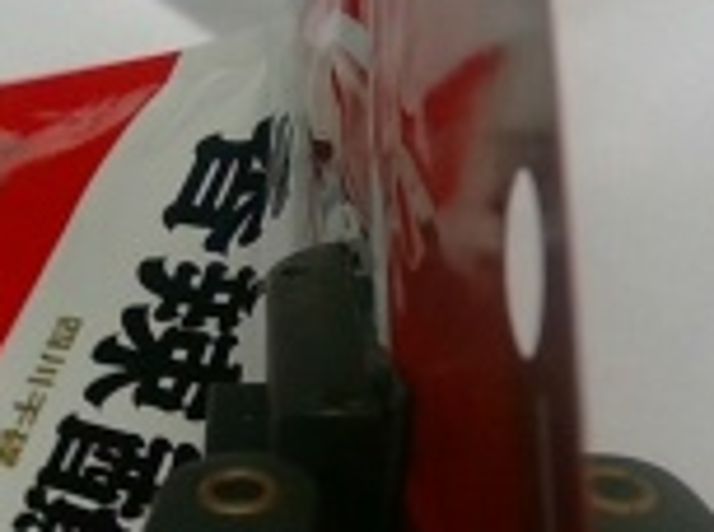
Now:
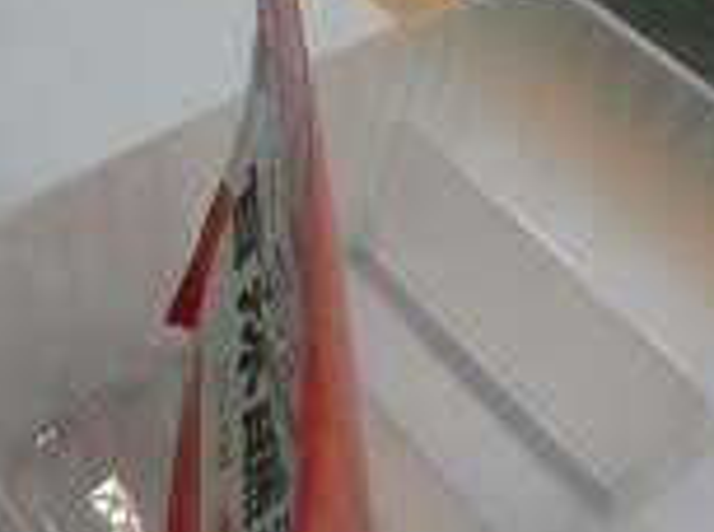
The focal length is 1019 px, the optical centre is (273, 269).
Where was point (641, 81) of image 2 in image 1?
out of view
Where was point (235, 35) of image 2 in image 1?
out of view
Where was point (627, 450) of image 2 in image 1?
out of view
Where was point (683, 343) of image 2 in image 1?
out of view
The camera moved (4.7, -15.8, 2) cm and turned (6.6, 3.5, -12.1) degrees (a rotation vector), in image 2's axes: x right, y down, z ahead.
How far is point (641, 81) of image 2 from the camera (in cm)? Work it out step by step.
Match in image 1: out of view, so can't triangulate
Depth: about 31.9 cm
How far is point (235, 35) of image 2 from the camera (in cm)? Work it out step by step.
Match in image 1: out of view, so can't triangulate
Depth: about 43.7 cm
